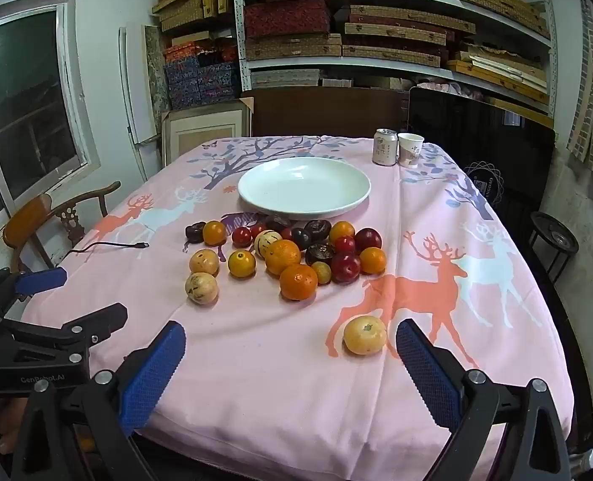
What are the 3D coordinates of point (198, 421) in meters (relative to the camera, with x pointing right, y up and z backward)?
(-0.088, -0.164, -0.181)

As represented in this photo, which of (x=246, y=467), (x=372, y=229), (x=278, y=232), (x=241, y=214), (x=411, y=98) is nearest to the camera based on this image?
(x=246, y=467)

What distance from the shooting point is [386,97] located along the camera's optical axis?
1174mm

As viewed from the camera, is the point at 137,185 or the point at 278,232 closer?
the point at 278,232

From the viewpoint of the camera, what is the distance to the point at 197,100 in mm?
1473

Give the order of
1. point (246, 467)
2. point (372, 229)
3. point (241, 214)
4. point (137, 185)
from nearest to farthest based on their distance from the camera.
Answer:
point (246, 467) → point (372, 229) → point (241, 214) → point (137, 185)

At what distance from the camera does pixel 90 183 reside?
3.550 ft

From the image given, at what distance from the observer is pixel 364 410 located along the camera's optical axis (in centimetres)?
18.9

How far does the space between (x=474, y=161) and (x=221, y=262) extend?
4.534 feet

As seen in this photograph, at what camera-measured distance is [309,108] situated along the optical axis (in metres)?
1.301

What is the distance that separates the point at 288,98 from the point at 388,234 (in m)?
1.199

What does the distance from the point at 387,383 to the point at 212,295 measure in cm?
22.0

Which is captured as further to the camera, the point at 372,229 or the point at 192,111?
the point at 192,111

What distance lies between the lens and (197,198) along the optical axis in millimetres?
542

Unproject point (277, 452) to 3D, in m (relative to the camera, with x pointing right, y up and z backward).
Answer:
(-0.015, -0.179, -0.165)

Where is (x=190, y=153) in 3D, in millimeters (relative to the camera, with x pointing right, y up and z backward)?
(-359, 298, -800)

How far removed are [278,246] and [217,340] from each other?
0.457 feet

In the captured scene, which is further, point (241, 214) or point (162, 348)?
point (241, 214)

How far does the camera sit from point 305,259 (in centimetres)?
36.2

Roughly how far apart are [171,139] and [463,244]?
1708 mm

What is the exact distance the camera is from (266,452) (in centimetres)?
16.6

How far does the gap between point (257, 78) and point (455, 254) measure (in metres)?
1.451

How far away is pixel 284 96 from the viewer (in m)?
1.293
